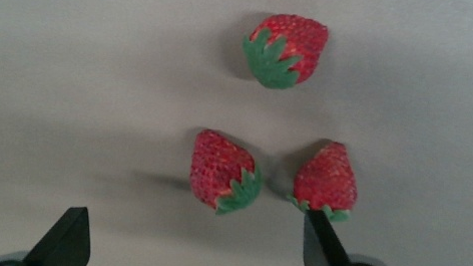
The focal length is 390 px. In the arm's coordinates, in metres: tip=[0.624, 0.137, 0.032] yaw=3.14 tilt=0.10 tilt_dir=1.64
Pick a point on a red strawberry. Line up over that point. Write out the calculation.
Red strawberry: pixel (224, 172)
Where the gripper would land: (202, 200)
Gap right in the picture ≈ 0.011 m
Gap up in the picture ≈ 0.014 m
Picture right, in the arm's axes = (cos(yaw), sin(yaw)) = (cos(3.14), sin(3.14)) = (-1.000, 0.002)
Picture up, in the arm's axes = (-sin(yaw), cos(yaw)) = (-0.002, -1.000)
Move = gap right * picture right + gap up * picture up = 0.011 * (-1.000, 0.002) + 0.014 * (-0.002, -1.000) = (-0.011, -0.014) m
Target = tip + move = (0.624, 0.137) + (-0.011, -0.014) = (0.613, 0.123) m
Length of the move = sqrt((-0.011)^2 + (-0.014)^2) = 0.018 m
Already lined up (within 0.02 m)? 0.018 < 0.02, so yes
